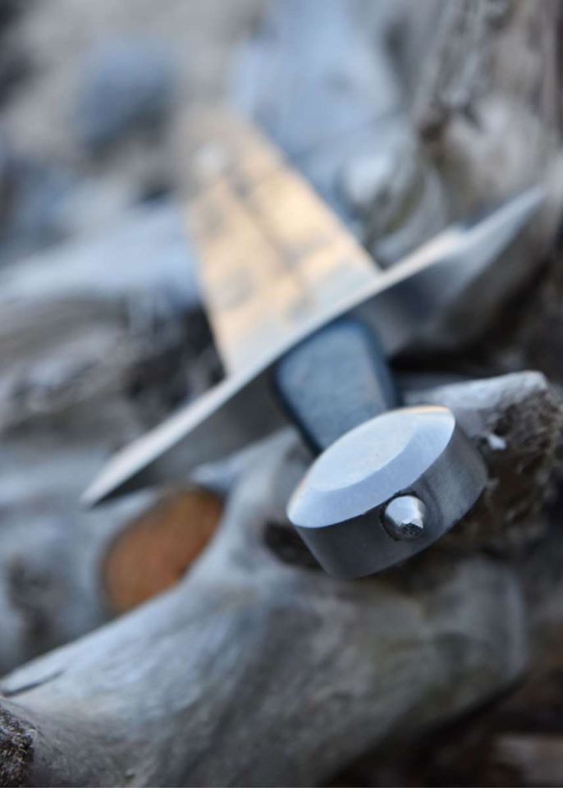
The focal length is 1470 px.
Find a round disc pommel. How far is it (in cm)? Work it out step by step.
Position in the image: (387, 490)
Endpoints: (305, 542), (466, 437)
Span in the image = sqrt((466 - 305)**2 + (542 - 437)**2) = 192 px
True span ~ 5.0 cm
Distance = focal length * true span / span in the image = 1470 * 5.0 / 192 = 38.3 cm
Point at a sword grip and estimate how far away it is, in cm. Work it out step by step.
Position in the image: (334, 382)
Endpoints: (298, 428), (373, 334)
Span in the image = sqrt((373 - 298)**2 + (428 - 334)**2) = 120 px
True span ~ 3.6 cm
Distance = focal length * true span / span in the image = 1470 * 3.6 / 120 = 44.1 cm
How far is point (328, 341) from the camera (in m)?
0.455
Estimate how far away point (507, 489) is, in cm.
44.0
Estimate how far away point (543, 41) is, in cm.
53.1
